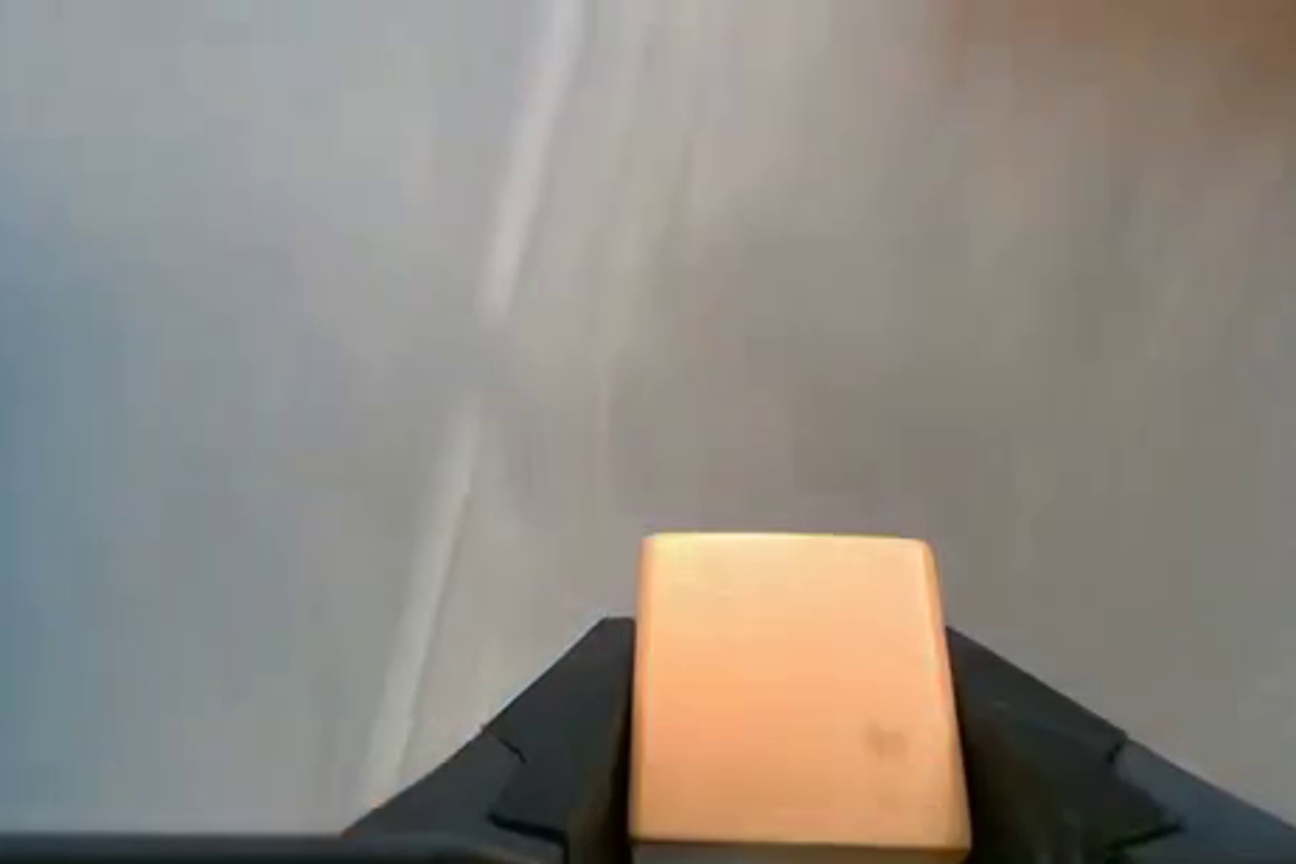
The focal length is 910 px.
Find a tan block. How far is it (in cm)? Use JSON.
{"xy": [792, 688], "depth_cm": 8.2}
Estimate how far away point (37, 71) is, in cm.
17.3
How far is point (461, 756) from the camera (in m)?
0.07
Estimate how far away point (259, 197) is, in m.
0.18
